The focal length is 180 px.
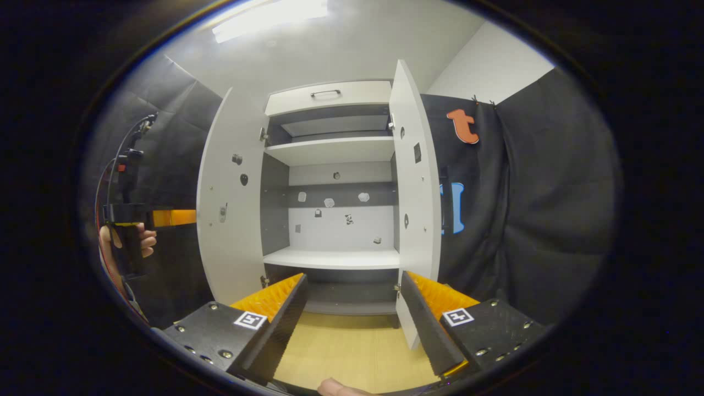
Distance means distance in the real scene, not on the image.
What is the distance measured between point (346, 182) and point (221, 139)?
23.16 inches

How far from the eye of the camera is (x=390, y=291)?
657 mm

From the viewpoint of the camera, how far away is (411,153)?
337 mm

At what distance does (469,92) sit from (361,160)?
1.479m

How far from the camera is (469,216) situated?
31.92 inches

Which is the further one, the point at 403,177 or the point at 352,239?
the point at 352,239

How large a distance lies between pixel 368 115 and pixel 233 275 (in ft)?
2.556

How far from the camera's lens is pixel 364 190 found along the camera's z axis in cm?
81.7

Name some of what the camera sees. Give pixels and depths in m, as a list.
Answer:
- shoe cabinet [335, 164]: 0.835 m
- drawer [327, 98]: 0.538 m

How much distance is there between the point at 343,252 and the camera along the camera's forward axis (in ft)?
2.371

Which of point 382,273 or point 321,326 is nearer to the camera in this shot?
point 321,326

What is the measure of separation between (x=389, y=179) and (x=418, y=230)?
52.5cm

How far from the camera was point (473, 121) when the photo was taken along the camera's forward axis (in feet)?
2.709

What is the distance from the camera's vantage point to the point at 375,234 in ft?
2.644

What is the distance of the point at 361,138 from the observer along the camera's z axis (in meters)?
0.547

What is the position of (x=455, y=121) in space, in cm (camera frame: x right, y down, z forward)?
(63.1, -56.3, 84.3)

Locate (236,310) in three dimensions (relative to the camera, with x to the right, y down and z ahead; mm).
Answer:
(-68, 72, 67)
